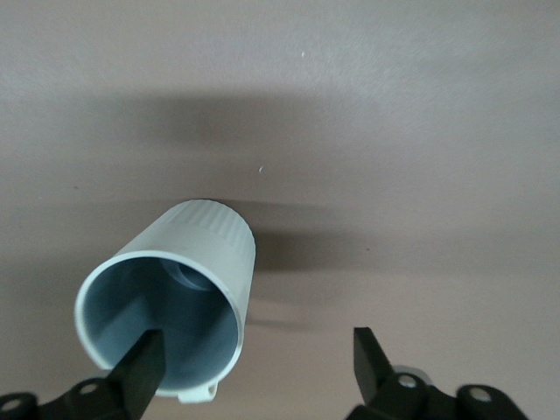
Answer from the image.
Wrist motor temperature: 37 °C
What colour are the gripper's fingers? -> The gripper's fingers are black.
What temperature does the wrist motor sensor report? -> The wrist motor sensor reports 37 °C.
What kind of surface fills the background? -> A plain, smooth, greyish-beige surface
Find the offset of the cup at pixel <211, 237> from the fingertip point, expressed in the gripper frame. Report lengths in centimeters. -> Left 2.7 centimeters; up 4.3 centimeters; forward 2.6 centimeters.
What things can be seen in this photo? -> A cup lying on its side and two gripper fingers are in view.
